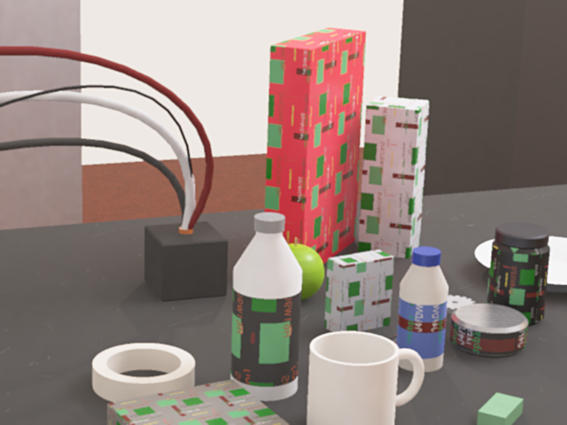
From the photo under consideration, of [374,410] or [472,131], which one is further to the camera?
[472,131]

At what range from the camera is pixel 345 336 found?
4.120ft

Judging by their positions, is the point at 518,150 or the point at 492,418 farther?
the point at 518,150

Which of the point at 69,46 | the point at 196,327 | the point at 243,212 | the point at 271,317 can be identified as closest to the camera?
the point at 271,317

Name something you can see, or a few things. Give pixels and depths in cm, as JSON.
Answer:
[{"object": "box", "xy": [315, 137], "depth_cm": 162.2}]

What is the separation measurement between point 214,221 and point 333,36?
0.359 metres

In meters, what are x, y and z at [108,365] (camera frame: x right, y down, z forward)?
(-0.179, 0.156, 1.326)

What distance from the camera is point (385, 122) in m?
1.707

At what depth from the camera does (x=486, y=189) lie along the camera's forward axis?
3.032 m

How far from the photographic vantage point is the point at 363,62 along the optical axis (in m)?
1.741

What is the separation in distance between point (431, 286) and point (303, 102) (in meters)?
0.340

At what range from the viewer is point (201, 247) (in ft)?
5.090

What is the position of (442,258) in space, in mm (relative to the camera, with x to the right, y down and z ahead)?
(215, 63, 1752)

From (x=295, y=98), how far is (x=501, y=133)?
1.446 metres

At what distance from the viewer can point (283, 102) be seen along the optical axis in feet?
5.245

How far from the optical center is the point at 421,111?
170.6cm

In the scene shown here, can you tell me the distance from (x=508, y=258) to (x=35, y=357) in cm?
54.4

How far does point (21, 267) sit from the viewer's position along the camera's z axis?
1656 millimetres
